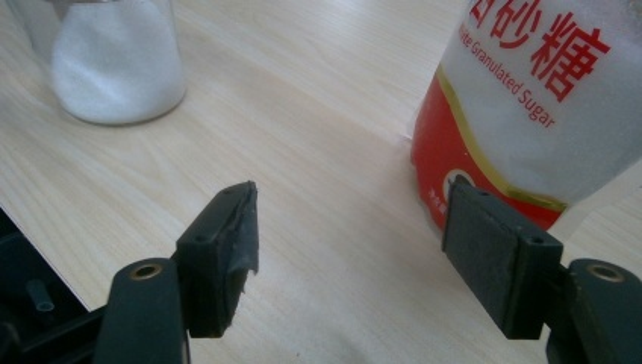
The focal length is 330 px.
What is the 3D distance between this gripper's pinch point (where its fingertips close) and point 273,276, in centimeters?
6.6

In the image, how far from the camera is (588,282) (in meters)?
0.061

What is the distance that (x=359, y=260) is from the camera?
0.169m

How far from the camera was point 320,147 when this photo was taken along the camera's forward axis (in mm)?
219

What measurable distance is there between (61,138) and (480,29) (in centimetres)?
23.2

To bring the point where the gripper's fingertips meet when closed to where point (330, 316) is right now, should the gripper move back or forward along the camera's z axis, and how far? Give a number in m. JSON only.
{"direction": "forward", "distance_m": 0.036}

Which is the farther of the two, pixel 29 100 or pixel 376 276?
pixel 29 100

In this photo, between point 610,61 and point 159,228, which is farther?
point 159,228

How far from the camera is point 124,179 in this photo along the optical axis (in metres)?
0.180

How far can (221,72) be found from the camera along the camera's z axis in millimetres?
261

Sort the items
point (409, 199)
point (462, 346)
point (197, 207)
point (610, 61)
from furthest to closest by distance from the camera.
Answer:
1. point (409, 199)
2. point (197, 207)
3. point (462, 346)
4. point (610, 61)

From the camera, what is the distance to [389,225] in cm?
18.6

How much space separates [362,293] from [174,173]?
123mm

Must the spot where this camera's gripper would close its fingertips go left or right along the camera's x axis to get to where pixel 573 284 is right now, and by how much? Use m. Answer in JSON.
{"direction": "right", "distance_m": 0.039}

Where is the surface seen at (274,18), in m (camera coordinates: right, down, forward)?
(-0.047, -0.167, 0.336)

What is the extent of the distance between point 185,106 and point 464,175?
0.183m

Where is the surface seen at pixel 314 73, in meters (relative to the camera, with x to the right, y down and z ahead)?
(-0.005, -0.092, 0.279)

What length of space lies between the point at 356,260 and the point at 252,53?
207 millimetres

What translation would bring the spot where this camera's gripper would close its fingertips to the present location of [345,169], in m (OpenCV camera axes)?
(0.007, -0.015, 0.097)

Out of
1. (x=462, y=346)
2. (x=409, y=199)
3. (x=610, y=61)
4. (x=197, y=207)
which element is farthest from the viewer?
(x=409, y=199)

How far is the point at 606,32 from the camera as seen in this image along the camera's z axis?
0.316 feet

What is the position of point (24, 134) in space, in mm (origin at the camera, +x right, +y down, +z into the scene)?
(-172, -28, 191)

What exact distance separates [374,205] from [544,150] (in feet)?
0.308

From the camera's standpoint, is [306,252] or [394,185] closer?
[306,252]

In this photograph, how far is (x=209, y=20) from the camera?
315mm

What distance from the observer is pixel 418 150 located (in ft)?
0.626

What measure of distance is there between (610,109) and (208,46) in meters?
0.278
